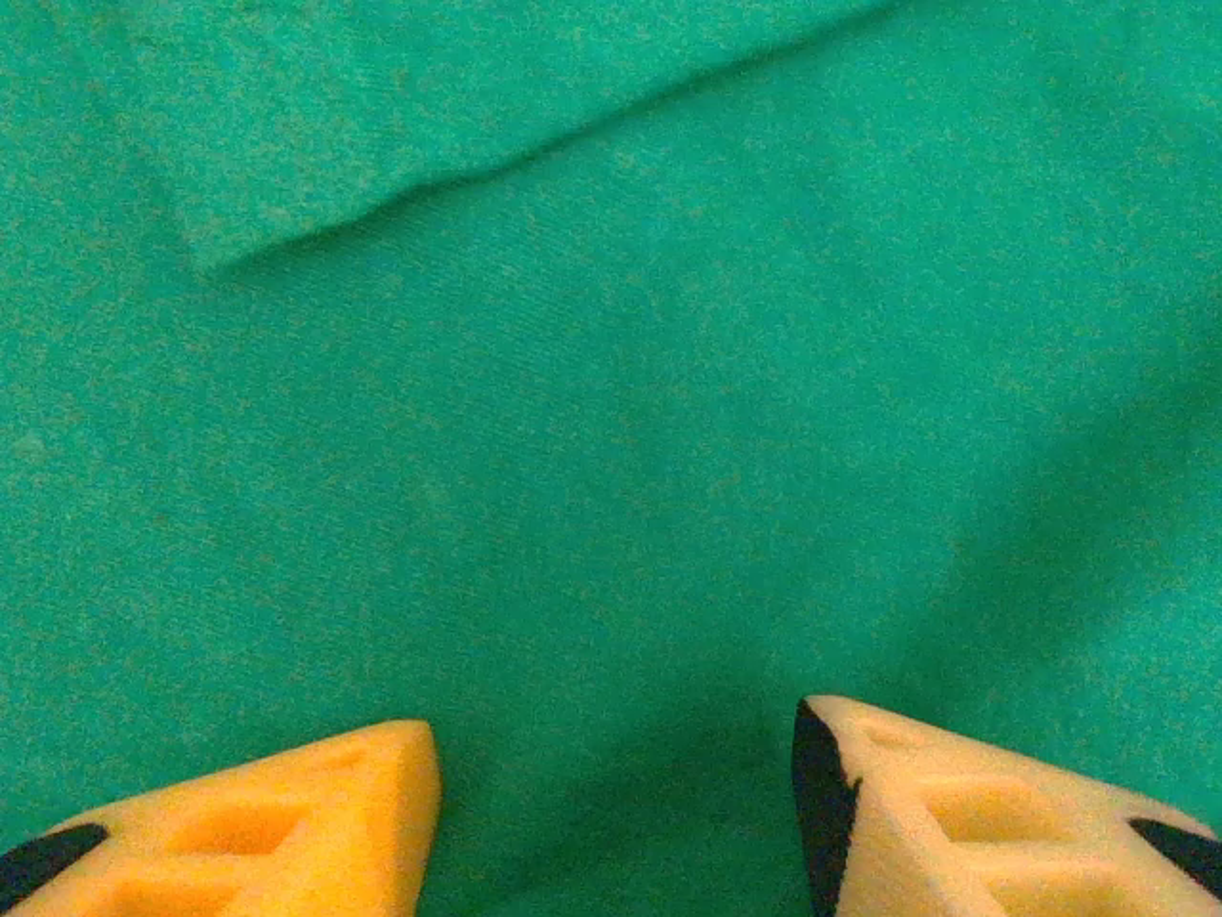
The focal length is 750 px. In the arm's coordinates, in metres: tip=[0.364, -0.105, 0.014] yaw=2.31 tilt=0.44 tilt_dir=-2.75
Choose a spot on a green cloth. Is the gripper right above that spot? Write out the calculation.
Green cloth: at (569, 383)
Going straight down, the gripper lands at: (611, 738)
Gap right in the image ≈ -0.004 m
Gap up in the image ≈ 0.044 m
Image right, in the arm's axes = (cos(yaw), sin(yaw)) = (cos(2.31), sin(2.31)) = (-0.674, 0.739)
Image up, in the arm's axes = (-sin(yaw), cos(yaw)) = (-0.739, -0.674)
Move = gap right * image right + gap up * image up = -0.004 * (-0.674, 0.739) + 0.044 * (-0.739, -0.674) = (-0.030, -0.033) m
Target = tip + move = (0.364, -0.105) + (-0.030, -0.033) = (0.334, -0.138) m
Length of the move = sqrt((-0.030)^2 + (-0.033)^2) = 0.045 m
Lined up (within 0.02 m)? 0.045 >= 0.02, so no
